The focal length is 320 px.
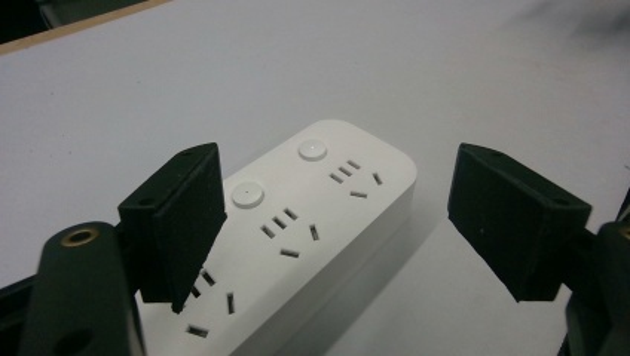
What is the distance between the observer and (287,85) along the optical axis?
0.282 metres

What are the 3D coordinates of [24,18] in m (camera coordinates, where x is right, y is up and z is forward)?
(-0.965, 0.531, 1.067)

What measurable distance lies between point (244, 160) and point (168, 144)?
0.062 meters

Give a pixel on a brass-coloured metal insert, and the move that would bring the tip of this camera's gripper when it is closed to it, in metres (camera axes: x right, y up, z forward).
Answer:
[79, 238], offset (-0.057, -0.018, -0.036)

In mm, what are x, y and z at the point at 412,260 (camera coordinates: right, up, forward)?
(48, -40, 159)

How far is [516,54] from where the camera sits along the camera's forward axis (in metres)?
0.301

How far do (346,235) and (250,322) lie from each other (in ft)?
0.165

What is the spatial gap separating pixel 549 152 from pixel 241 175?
0.194 m

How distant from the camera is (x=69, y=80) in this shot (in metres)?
0.305

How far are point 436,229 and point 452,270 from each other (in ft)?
0.079

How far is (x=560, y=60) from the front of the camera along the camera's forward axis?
288mm

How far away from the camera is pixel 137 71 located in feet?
1.025

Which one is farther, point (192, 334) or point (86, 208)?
point (86, 208)

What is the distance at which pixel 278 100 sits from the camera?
0.266 metres

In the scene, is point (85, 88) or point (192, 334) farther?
point (85, 88)

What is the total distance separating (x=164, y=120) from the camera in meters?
0.254

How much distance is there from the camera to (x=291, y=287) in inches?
4.74

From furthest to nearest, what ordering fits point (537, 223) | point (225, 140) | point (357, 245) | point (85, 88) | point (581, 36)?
point (581, 36), point (85, 88), point (225, 140), point (357, 245), point (537, 223)
